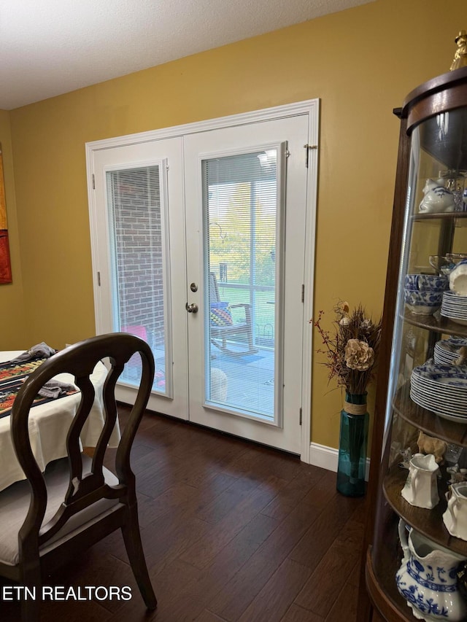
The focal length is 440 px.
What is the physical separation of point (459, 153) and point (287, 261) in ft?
4.65

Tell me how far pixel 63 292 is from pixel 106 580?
2.64 meters

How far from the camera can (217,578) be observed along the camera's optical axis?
175 centimetres

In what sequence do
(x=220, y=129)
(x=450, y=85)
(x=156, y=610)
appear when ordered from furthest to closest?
1. (x=220, y=129)
2. (x=156, y=610)
3. (x=450, y=85)

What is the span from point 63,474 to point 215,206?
1811 millimetres

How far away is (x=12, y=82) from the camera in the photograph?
3236 millimetres

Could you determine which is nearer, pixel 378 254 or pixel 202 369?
pixel 378 254

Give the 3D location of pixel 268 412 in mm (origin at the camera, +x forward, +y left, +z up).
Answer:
(2740, -222, -636)

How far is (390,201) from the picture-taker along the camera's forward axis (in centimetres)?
220

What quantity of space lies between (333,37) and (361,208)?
89cm

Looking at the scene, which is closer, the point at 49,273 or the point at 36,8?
the point at 36,8

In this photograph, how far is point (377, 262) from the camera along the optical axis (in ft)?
7.48

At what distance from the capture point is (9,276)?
4.08m

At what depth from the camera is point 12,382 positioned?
6.01ft

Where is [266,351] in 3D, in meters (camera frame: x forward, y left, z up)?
(2.70, -0.21, -0.25)

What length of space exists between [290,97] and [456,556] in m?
2.24

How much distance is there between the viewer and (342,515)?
2.14 meters

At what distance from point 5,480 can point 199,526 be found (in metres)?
0.99

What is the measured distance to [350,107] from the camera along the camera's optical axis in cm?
225

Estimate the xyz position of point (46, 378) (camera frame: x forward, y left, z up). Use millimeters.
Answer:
(1129, 483, -175)

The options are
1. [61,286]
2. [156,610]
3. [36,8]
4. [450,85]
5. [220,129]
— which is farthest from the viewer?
[61,286]

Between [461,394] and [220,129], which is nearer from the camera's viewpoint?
[461,394]

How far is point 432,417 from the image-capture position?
1.23 m
